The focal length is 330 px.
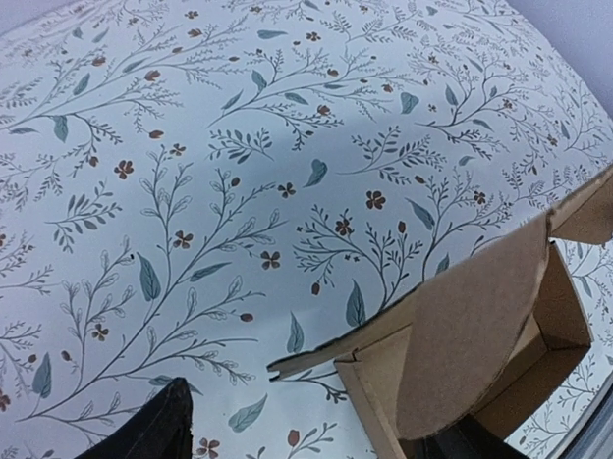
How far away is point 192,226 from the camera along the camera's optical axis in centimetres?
22.6

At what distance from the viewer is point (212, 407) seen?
0.604 feet

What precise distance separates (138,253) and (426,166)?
0.242 m

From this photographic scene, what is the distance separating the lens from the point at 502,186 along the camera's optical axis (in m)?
0.284

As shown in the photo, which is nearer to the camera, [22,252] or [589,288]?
[22,252]

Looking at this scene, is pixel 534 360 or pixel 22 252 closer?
pixel 22 252

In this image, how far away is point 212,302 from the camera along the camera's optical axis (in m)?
0.209

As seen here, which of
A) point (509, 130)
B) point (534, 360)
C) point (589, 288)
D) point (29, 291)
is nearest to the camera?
point (29, 291)

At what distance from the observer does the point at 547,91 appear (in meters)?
0.373

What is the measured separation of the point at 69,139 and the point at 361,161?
0.834 feet

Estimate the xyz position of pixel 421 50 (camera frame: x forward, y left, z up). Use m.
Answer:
(0.343, -0.138, 0.212)

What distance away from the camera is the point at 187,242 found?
22.1 cm

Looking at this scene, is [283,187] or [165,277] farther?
[283,187]

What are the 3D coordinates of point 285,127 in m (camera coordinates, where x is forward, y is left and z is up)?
(0.268, 0.017, 0.084)

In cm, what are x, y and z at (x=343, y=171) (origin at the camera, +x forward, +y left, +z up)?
(26.0, -2.9, 4.6)

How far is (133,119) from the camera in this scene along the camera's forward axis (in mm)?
250

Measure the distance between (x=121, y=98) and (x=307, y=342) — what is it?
10.28 inches

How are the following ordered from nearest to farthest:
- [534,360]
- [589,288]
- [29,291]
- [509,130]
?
[29,291], [534,360], [589,288], [509,130]

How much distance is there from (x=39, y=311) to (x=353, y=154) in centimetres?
27.3

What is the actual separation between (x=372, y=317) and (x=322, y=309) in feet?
0.116

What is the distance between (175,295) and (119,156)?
0.124 m

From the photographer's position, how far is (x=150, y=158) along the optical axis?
0.240 m

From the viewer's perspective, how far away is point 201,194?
23.5 centimetres
